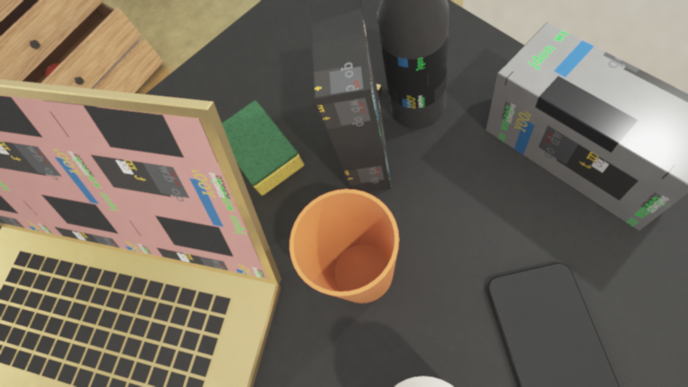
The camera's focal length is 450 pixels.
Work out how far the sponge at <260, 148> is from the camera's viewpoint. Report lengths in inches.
18.9
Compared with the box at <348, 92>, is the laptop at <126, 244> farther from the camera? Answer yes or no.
yes
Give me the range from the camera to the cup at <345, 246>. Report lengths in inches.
17.4
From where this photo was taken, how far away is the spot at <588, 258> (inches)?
16.1
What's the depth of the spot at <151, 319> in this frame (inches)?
17.6
